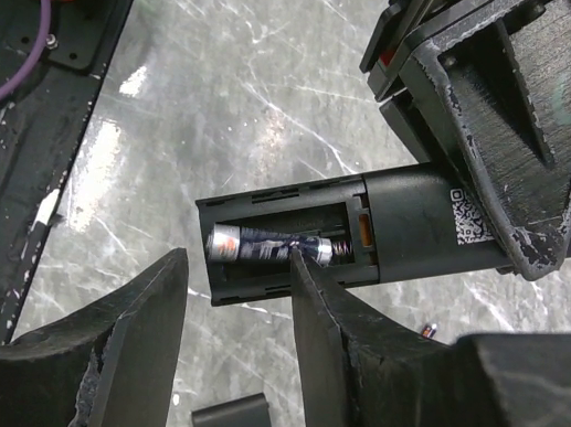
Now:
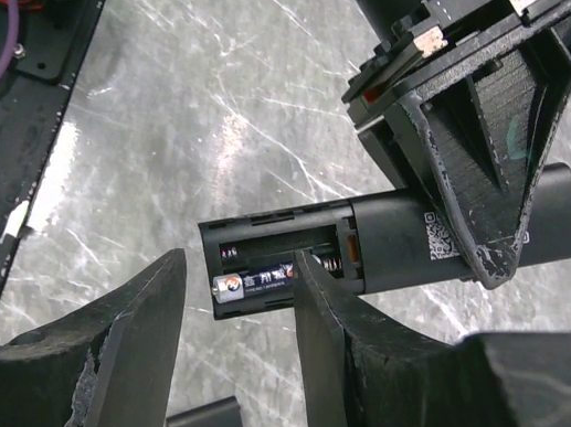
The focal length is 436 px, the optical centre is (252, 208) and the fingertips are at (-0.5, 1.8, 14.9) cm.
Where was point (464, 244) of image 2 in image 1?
[497, 225]
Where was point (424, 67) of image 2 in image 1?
[443, 12]
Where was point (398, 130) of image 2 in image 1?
[417, 94]
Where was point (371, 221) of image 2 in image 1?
[387, 199]
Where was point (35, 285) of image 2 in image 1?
[64, 272]
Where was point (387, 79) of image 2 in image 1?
[403, 34]
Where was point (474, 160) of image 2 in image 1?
[510, 126]
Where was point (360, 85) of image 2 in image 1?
[375, 44]
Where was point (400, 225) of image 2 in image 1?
[421, 204]
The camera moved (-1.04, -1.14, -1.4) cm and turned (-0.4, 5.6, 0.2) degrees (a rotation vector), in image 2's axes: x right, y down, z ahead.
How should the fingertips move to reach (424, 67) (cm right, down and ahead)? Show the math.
Same point in image 1: (443, 12)
Lens distortion: small
Corrected for the turn = (443, 12) rotated by (0.4, -5.6, -0.2) degrees = (394, 15)
Disparity in y = 15 - 67 = -52 px
Pixels from centre = 15 - 208 = -193 px
Depth = (focal length * move down - pixels from centre * move ahead) / disparity = (436 * (-1.14) - (-193) * (-1.4)) / (-52) = (-497.04 - 270.2) / (-52) = -767.24 / (-52) = 14.8 cm
Right of the camera = (x - centre x) * depth / focal length = (424 - 252) * 14.8 / 436 = 5.8 cm
Down from the camera = (y - centre y) * depth / focal length = (67 - 208) * 14.8 / 436 = -4.8 cm
From the fingertips = (right, down, depth) - fingertips = (5.8, -4.8, 14.8) - (-0.5, 1.8, 14.9) = (6.3, -6.6, -0.1) cm
Would closing now pinch that exact spot? no
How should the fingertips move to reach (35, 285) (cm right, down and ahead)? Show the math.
Same point in image 1: (64, 272)
Lens distortion: small
Corrected for the turn = (64, 272) rotated by (0.4, -5.6, -0.2) degrees = (12, 273)
Disparity in x = 12 - 35 = -23 px
Pixels from centre = 12 - 252 = -240 px
Depth = (focal length * move right - pixels from centre * move ahead) / disparity = (436 * (-1.04) - (-240) * (-1.4)) / (-23) = (-453.44 - 336) / (-23) = -789.44 / (-23) = 34.3 cm
Right of the camera = (x - centre x) * depth / focal length = (35 - 252) * 34.3 / 436 = -17.1 cm
Down from the camera = (y - centre y) * depth / focal length = (285 - 208) * 34.3 / 436 = 6.1 cm
From the fingertips = (right, down, depth) - fingertips = (-17.1, 6.1, 34.3) - (-0.5, 1.8, 14.9) = (-16.6, 4.3, 19.4) cm
Would closing now pinch that exact spot? no
